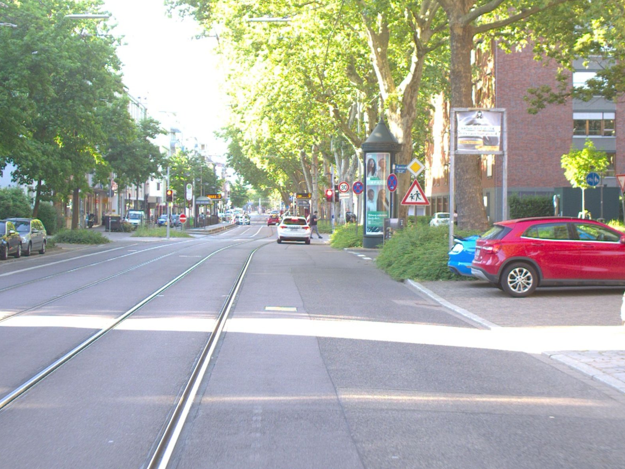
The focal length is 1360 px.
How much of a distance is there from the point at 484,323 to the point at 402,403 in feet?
33.7

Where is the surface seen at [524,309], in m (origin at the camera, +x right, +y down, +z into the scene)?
(3.58, 1.26, 23.01)

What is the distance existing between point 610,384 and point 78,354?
220 inches

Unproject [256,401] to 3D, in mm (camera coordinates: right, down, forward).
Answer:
(-449, 1330, 10857)

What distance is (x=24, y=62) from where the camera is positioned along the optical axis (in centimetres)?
4356

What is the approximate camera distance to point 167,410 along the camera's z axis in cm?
1053

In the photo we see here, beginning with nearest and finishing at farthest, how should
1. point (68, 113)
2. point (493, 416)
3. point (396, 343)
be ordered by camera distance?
point (493, 416) → point (396, 343) → point (68, 113)

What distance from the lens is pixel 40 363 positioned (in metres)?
13.4

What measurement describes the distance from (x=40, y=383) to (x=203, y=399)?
1872 millimetres

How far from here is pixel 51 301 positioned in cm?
2257

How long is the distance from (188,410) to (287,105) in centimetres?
6275

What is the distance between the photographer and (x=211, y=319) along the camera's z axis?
62.7ft

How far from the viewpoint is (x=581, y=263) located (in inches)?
1015

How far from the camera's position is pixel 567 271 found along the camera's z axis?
25.8 metres

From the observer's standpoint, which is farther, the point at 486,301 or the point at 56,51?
the point at 56,51

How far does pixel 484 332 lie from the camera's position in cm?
1905

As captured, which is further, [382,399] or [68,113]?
[68,113]

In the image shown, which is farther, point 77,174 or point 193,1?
point 77,174

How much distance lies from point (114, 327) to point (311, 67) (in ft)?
158

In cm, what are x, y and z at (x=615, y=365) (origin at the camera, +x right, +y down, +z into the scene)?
(325, 139, 1461)

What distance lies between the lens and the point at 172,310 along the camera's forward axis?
68.7 ft

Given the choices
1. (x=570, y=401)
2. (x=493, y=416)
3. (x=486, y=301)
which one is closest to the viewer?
(x=493, y=416)

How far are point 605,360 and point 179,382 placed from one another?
532 centimetres
